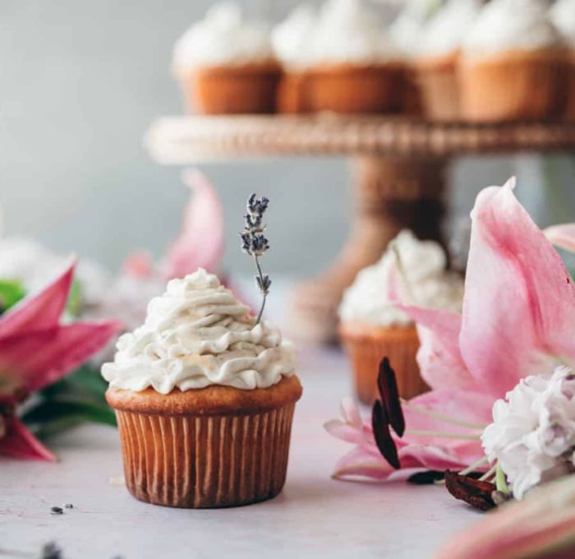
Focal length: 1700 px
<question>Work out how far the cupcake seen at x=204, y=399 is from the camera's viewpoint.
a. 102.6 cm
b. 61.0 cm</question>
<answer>b.</answer>
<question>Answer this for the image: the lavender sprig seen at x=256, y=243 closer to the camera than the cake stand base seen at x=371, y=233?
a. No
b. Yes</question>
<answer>b.</answer>
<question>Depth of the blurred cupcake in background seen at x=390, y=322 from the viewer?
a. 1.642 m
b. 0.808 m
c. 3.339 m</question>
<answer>b.</answer>
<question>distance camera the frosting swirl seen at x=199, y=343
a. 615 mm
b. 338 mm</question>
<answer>a.</answer>
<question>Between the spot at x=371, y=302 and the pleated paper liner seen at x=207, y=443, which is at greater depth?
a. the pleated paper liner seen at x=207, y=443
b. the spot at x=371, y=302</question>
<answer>b.</answer>
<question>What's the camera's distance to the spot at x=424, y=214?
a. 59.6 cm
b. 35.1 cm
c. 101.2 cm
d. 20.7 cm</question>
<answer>c.</answer>
